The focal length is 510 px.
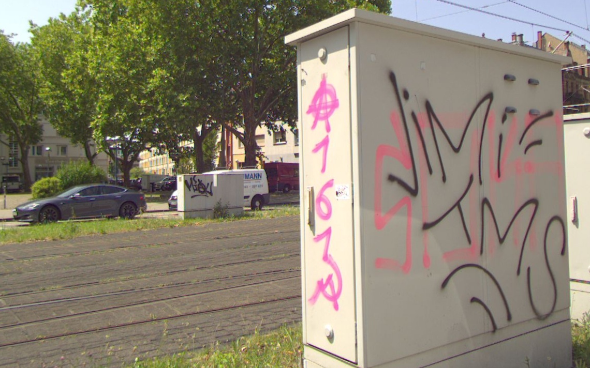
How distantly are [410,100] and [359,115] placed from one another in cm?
37

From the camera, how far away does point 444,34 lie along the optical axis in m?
2.93

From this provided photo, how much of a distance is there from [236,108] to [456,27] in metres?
39.4

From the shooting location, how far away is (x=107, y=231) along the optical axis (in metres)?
11.9

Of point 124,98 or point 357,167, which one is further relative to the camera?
point 124,98

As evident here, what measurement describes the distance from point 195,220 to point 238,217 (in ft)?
4.95

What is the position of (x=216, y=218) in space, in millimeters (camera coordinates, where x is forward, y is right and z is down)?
(14702, -2291, 947)

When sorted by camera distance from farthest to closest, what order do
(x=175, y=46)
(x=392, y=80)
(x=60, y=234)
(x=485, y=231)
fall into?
1. (x=175, y=46)
2. (x=60, y=234)
3. (x=485, y=231)
4. (x=392, y=80)

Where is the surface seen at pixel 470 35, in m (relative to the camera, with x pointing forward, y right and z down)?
(3.03, 1.04, -0.85)

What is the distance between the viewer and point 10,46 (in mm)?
49996

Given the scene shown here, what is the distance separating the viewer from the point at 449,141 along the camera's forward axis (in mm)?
2888

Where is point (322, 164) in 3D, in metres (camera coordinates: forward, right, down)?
(2.67, 0.14, -0.10)

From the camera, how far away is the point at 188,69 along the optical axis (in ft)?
118

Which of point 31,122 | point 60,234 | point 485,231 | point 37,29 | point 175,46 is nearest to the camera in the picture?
point 485,231

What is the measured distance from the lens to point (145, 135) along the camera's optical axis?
5785cm

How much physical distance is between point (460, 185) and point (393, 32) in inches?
36.9

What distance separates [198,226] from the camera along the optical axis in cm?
1275

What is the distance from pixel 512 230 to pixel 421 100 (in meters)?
1.13

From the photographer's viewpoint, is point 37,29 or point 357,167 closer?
point 357,167

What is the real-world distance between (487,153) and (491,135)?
12 cm

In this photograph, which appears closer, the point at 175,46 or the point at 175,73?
the point at 175,46

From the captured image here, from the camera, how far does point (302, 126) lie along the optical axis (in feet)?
9.19

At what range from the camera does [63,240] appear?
1050cm
